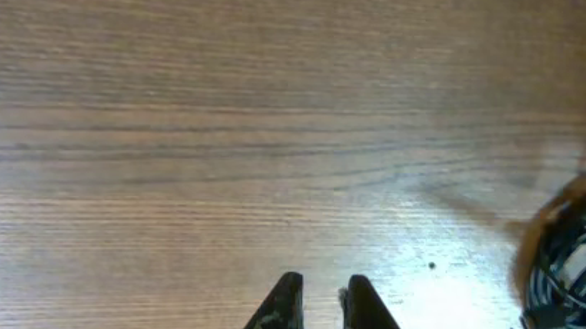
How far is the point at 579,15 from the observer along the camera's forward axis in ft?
0.607

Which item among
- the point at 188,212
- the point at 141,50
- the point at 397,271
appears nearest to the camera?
the point at 141,50

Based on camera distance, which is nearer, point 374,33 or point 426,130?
point 374,33

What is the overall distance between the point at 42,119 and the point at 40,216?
0.126 feet

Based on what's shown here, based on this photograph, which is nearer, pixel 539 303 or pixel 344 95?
pixel 344 95

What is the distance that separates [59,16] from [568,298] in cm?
26.1

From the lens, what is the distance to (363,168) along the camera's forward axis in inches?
7.76

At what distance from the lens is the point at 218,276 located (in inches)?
8.13

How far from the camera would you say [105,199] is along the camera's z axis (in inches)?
7.25

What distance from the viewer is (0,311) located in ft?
0.642

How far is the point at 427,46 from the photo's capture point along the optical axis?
0.180m

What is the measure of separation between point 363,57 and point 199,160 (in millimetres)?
75

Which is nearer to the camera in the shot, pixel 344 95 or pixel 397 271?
pixel 344 95

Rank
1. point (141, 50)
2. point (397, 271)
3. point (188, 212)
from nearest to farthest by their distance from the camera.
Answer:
point (141, 50) < point (188, 212) < point (397, 271)

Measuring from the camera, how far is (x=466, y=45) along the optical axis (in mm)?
182

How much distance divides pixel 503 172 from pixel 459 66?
59 mm

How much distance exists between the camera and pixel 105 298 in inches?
7.92

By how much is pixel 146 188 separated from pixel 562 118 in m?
0.184

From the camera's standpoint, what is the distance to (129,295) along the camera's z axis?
203mm

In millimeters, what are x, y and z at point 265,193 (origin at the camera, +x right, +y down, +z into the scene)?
(-11, 12, 194)

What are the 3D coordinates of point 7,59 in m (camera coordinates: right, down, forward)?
(-0.093, -0.035, 0.159)

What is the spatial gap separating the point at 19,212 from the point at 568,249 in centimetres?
24.6

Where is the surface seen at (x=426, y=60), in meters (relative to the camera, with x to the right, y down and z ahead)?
(0.054, -0.042, 0.182)
